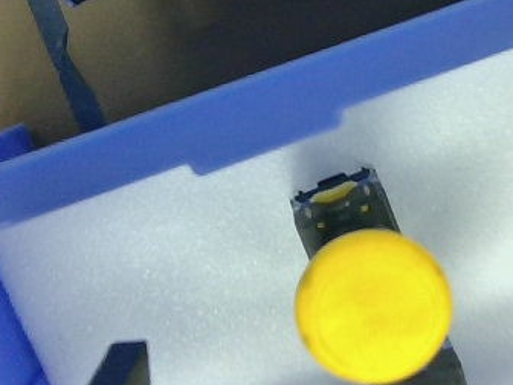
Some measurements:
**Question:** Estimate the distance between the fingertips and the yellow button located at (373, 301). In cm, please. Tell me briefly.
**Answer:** Around 1.3 cm to the yellow button located at (373, 301).

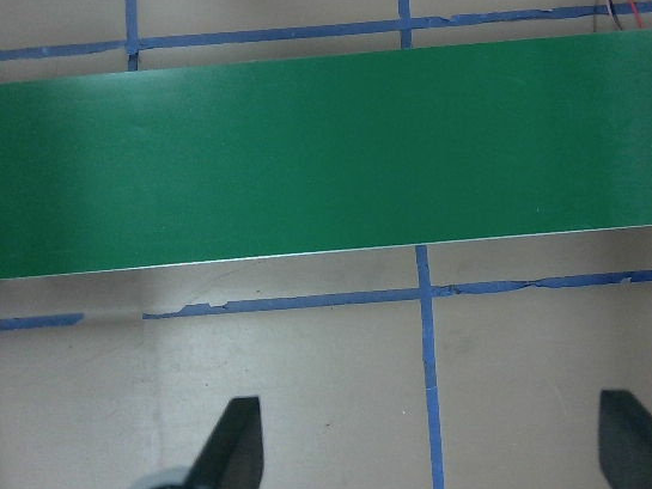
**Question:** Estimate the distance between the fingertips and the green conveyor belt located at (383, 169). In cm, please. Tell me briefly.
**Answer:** Around 27.1 cm to the green conveyor belt located at (383, 169).

